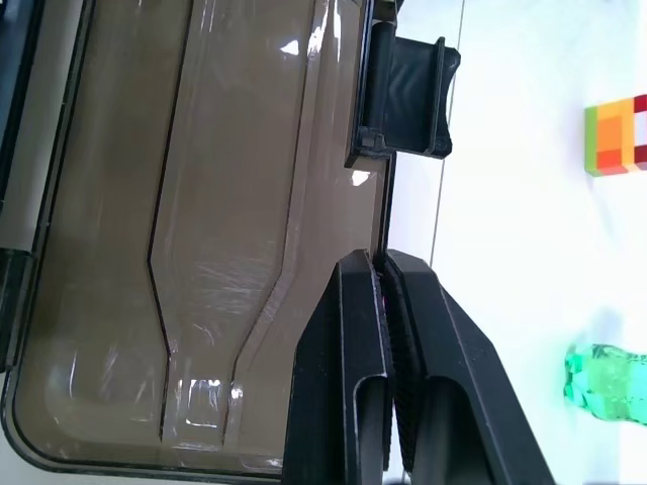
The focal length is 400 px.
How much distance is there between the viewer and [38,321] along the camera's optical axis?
0.383 ft

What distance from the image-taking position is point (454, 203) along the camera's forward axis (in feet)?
0.834

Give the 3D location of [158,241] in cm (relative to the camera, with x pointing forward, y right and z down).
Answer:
(13.1, -5.3, 0.0)

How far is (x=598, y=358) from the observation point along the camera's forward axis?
30.1 cm

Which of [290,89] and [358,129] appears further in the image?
[290,89]

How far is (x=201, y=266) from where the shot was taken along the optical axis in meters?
0.136

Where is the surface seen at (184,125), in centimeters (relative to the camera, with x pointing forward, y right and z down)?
(13.5, -4.6, -4.0)

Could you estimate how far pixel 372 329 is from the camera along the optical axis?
65 millimetres

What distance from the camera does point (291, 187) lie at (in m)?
0.150

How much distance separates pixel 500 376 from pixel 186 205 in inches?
4.27

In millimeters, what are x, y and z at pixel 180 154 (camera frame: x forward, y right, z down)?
(134, -47, -30)

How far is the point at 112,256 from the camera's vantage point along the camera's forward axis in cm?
12.5

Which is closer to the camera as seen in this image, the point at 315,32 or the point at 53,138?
the point at 53,138

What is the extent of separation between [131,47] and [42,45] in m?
0.027

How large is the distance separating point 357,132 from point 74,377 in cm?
11.1

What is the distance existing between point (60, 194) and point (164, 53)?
0.191 feet

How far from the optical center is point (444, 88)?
106 millimetres

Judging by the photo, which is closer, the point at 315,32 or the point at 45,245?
the point at 45,245

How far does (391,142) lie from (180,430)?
11.2 cm

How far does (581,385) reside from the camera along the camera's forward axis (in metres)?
0.307

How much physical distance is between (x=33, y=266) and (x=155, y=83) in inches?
2.69
